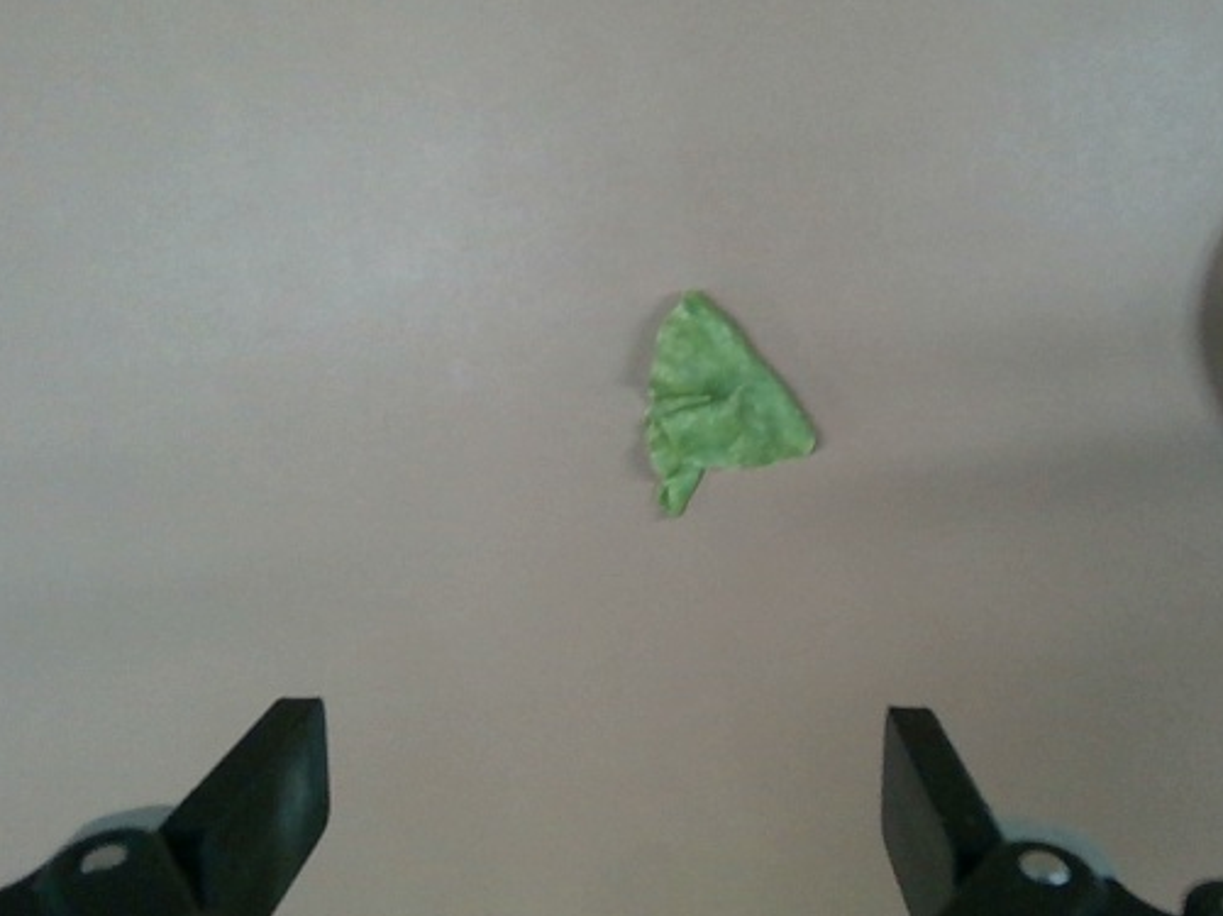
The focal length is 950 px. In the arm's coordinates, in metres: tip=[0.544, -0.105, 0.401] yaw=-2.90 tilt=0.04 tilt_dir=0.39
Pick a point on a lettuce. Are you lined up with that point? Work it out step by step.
Lettuce: pixel (714, 414)
Going straight down, the gripper lands at: (674, 440)
Gap right in the image ≈ 0.023 m
Gap up in the image ≈ 0.015 m
Image right, in the arm's axes = (cos(yaw), sin(yaw)) = (cos(-2.90), sin(-2.90)) = (-0.971, -0.239)
Image up, in the arm's axes = (-sin(yaw), cos(yaw)) = (0.239, -0.971)
Move = gap right × image right + gap up × image up = 0.023 × (-0.971, -0.239) + 0.015 × (0.239, -0.971) = (-0.019, -0.020) m
Target = tip + move = (0.544, -0.105) + (-0.019, -0.020) = (0.525, -0.125) m
Length of the move = √((-0.019)² + (-0.020)²) = 0.028 m
Lined up (within 0.02 m)? 0.028 ≥ 0.02, so no
